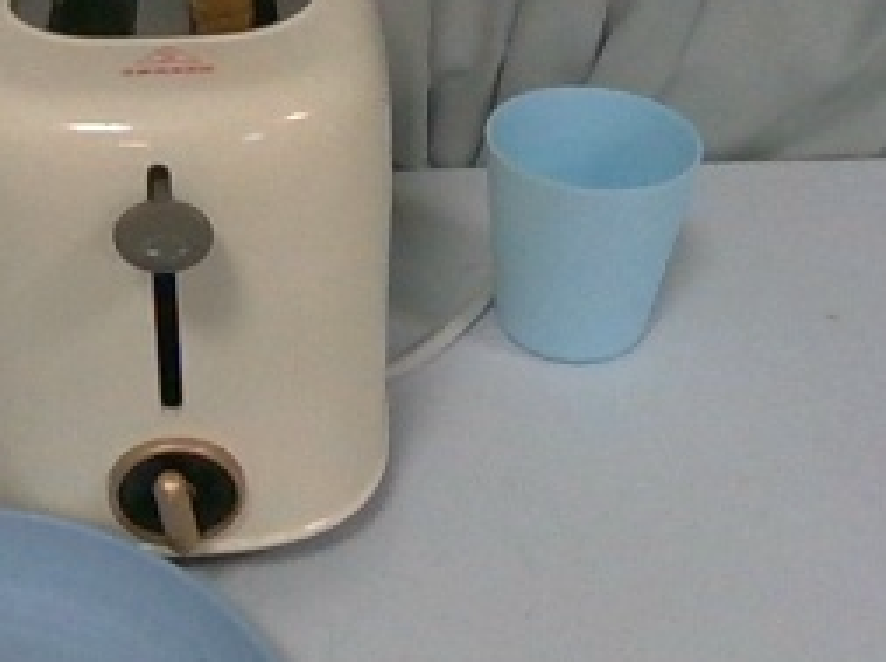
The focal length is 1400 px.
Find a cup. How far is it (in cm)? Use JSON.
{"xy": [600, 264], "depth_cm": 49.0}
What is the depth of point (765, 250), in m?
0.585
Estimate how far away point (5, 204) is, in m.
0.368
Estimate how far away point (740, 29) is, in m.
0.596
